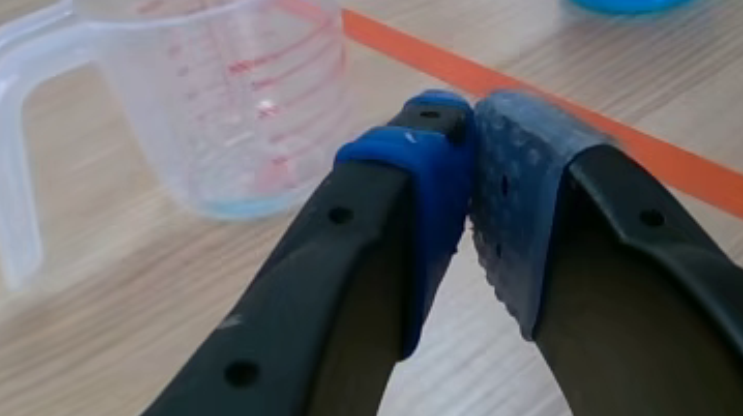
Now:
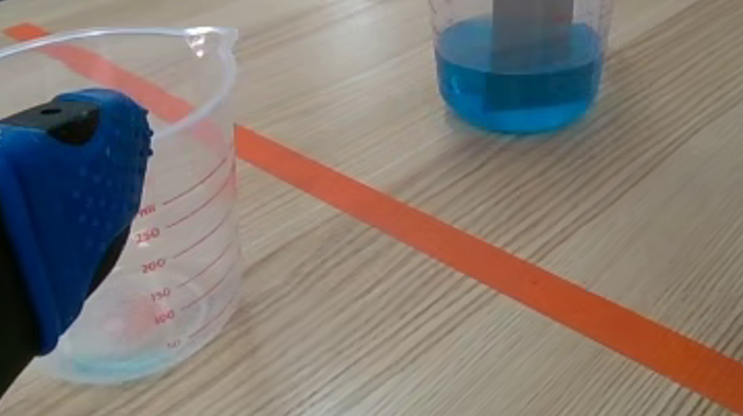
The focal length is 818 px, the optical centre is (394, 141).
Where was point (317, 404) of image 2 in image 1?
hidden
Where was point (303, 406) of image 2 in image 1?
hidden
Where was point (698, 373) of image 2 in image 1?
out of view
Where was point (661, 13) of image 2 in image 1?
out of view
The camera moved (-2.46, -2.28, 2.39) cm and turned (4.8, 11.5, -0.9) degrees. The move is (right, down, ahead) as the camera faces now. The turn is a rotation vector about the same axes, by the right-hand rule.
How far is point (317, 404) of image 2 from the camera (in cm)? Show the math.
In image 1: hidden, so can't triangulate
Depth by eye ≈ 23.5 cm
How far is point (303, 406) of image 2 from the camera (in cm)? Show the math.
In image 1: hidden, so can't triangulate
Depth by eye ≈ 23.5 cm
